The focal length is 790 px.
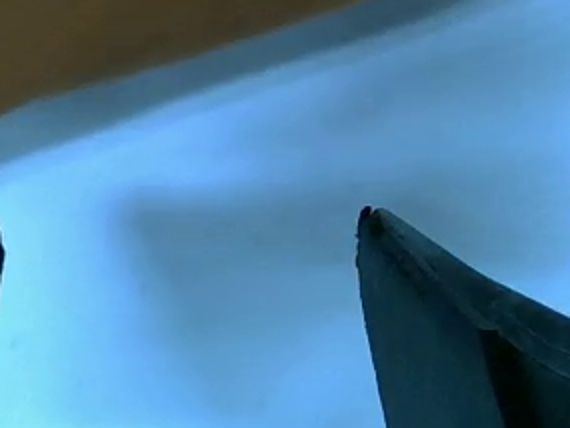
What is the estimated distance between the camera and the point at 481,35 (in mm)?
149

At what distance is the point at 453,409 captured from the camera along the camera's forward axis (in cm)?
9.9

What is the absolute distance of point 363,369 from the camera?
19.1cm

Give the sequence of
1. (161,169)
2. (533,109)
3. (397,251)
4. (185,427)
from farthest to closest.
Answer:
(185,427) > (161,169) > (533,109) > (397,251)

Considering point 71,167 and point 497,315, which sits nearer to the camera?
point 497,315

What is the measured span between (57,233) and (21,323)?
0.115 feet

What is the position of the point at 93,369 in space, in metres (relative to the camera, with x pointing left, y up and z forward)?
(0.053, -0.042, 0.218)

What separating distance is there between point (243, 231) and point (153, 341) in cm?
4.4

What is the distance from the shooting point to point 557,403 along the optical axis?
7.0cm

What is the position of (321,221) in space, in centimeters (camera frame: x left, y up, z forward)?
(-0.8, -0.1, 17.7)

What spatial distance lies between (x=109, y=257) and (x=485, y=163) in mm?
95

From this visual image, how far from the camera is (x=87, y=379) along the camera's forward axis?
0.725ft

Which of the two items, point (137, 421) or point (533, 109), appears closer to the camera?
point (533, 109)

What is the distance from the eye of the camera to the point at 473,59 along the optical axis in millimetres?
151

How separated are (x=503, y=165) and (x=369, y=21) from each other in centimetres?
3.9

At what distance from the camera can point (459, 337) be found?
95 mm

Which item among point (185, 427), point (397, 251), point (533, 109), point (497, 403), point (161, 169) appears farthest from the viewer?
point (185, 427)

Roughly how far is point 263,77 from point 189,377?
8.6 cm

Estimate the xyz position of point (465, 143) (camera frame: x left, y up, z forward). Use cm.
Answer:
(-3.5, 1.4, 16.0)

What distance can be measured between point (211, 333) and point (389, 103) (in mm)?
76

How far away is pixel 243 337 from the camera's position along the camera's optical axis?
0.198 m

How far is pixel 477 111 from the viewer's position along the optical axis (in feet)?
0.511

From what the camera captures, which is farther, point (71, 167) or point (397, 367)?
point (71, 167)
